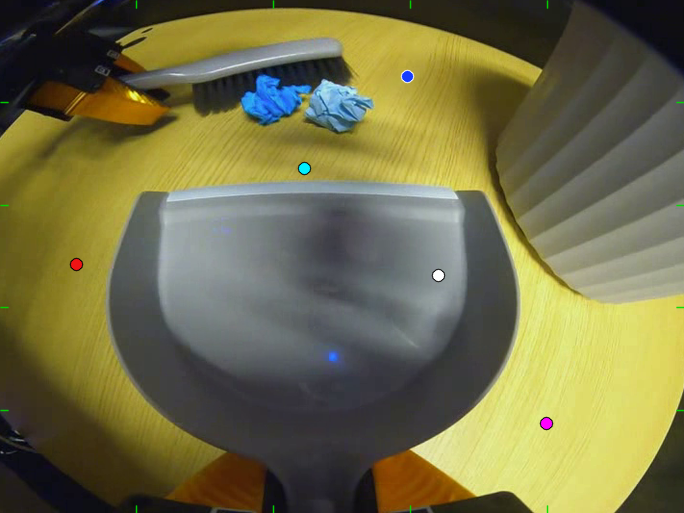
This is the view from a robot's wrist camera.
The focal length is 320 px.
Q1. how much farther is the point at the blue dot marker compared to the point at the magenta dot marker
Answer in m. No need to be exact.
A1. 0.11

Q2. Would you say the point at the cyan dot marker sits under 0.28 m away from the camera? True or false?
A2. True

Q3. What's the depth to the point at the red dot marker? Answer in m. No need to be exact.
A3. 0.17

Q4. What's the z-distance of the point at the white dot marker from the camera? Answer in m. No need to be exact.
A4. 0.16

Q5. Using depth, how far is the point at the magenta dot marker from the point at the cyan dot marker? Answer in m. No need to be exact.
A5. 0.26

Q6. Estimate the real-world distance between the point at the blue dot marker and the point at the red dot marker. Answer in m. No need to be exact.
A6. 0.35

